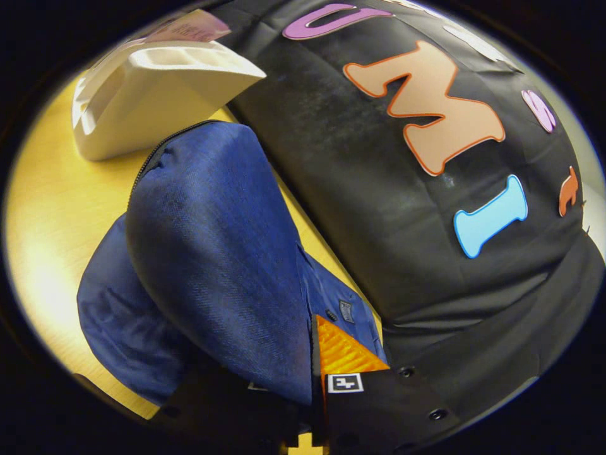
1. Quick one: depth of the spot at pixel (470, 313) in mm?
475 millimetres.
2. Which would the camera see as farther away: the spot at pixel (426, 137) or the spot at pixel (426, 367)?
The spot at pixel (426, 367).
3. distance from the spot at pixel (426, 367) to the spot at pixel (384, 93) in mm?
1009 millimetres.
